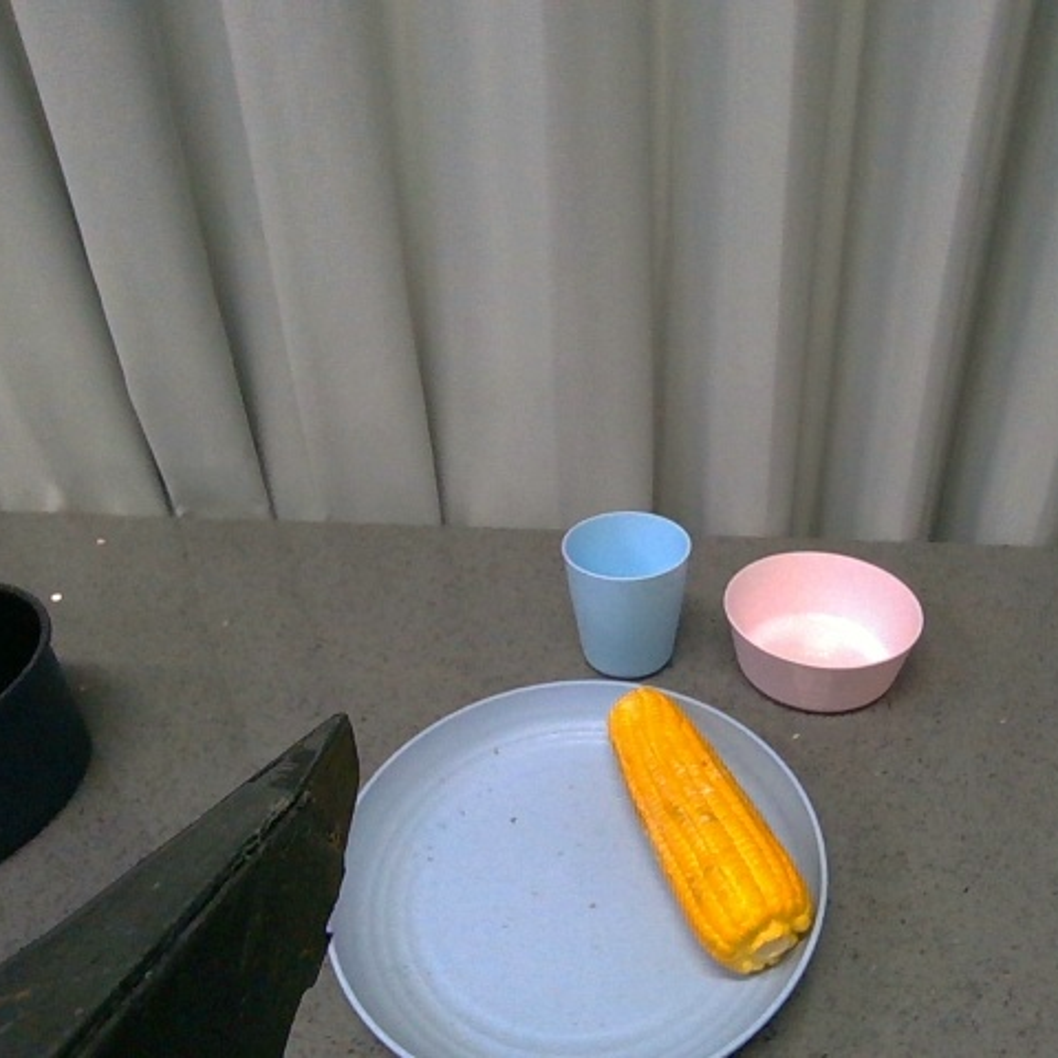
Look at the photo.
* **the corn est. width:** 4.8 cm
